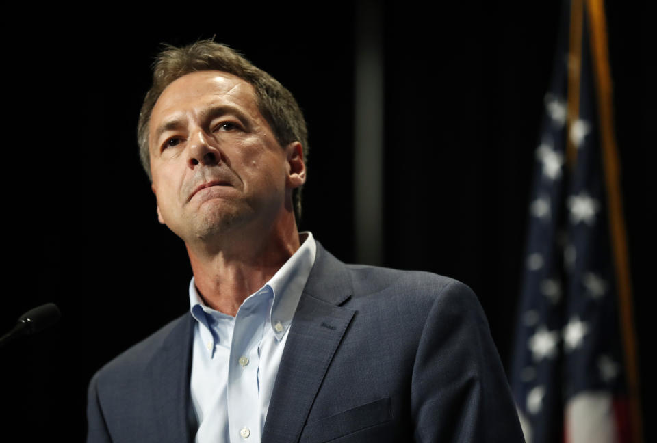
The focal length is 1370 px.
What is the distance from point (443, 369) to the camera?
2861 millimetres

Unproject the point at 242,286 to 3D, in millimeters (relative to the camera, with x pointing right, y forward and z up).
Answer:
(-221, 3539, -167)

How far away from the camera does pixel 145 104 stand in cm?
405

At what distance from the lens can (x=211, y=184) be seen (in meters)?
3.32

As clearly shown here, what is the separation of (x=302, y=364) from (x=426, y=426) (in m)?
0.38

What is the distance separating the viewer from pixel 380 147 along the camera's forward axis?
7371 millimetres

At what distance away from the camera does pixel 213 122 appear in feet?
11.5

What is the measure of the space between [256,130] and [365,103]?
3.79 meters

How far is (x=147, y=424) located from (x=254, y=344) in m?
0.35

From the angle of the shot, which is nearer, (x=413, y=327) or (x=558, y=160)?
(x=413, y=327)

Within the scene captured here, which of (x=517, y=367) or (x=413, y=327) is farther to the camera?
(x=517, y=367)

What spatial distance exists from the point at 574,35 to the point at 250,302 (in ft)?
10.7

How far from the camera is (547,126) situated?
6312 mm

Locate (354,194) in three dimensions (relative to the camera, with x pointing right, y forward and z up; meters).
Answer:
(0.14, 7.31, 0.14)

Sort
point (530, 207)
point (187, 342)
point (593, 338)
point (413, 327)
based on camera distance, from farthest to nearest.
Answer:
point (530, 207), point (593, 338), point (187, 342), point (413, 327)

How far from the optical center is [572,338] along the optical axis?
18.4 ft

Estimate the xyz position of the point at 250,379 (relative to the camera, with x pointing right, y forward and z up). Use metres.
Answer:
(-0.18, 3.19, -0.37)

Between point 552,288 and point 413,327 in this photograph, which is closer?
point 413,327

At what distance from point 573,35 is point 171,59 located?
2706 millimetres

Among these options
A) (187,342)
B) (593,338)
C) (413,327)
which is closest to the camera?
(413,327)

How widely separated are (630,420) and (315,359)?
268 centimetres

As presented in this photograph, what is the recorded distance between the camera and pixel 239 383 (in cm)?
318

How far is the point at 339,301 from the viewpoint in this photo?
3318 millimetres
